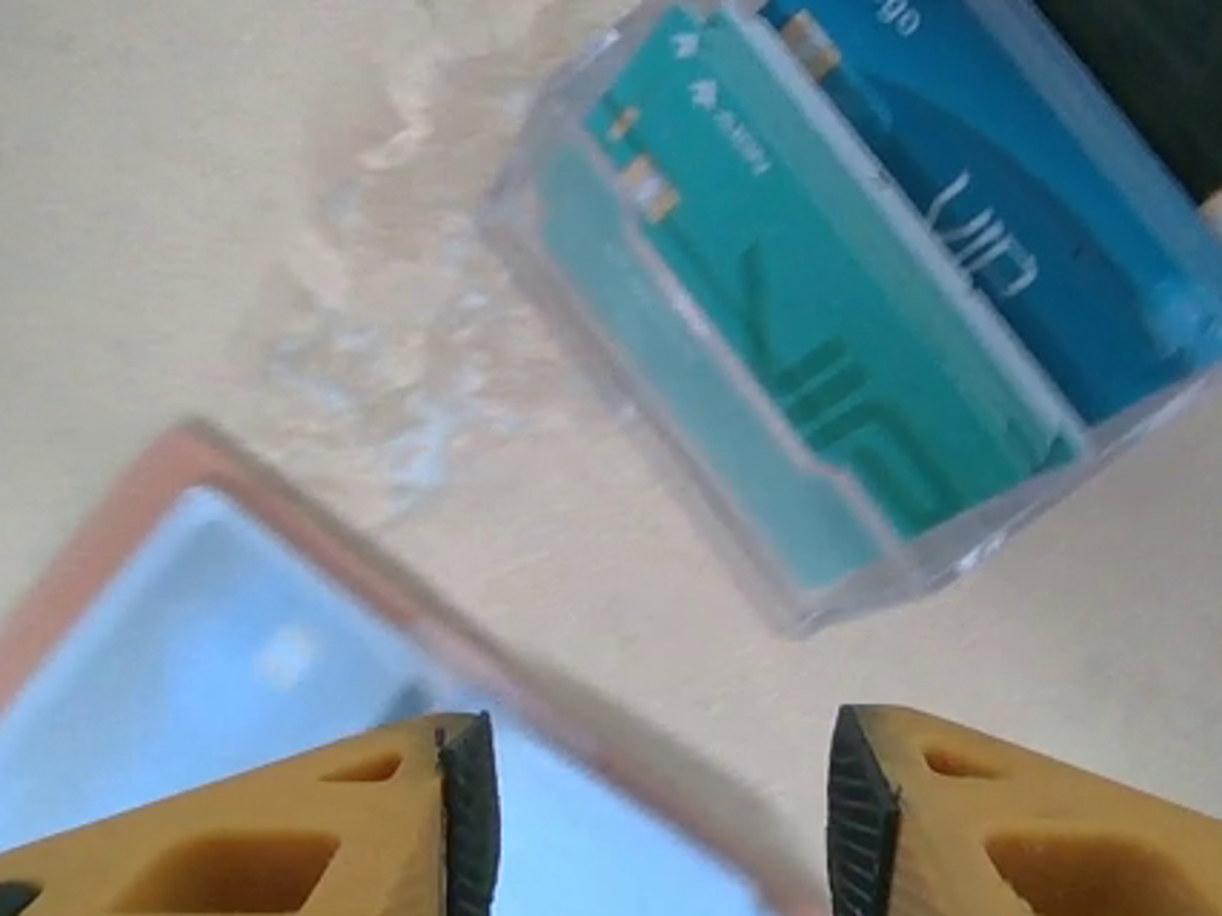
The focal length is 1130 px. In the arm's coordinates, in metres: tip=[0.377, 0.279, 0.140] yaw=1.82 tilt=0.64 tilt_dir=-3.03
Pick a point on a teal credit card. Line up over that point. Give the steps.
Teal credit card: at (725, 190)
Spot straight below the gripper: (606, 641)
Gap right in the image ≈ 0.018 m
Gap up in the image ≈ 0.075 m
Image right, in the arm's axes = (cos(yaw), sin(yaw)) = (cos(1.82), sin(1.82)) = (-0.247, 0.969)
Image up, in the arm's axes = (-sin(yaw), cos(yaw)) = (-0.969, -0.247)
Move = gap right · image right + gap up · image up = 0.018 · (-0.247, 0.969) + 0.075 · (-0.969, -0.247) = (-0.077, -0.001) m
New position = tip + move = (0.377, 0.279) + (-0.077, -0.001) = (0.300, 0.278) m
Distance to move = √((-0.077)² + (-0.001)²) = 0.077 m
Lined up before moving (within 0.02 m)? 0.077 ≥ 0.02, so no
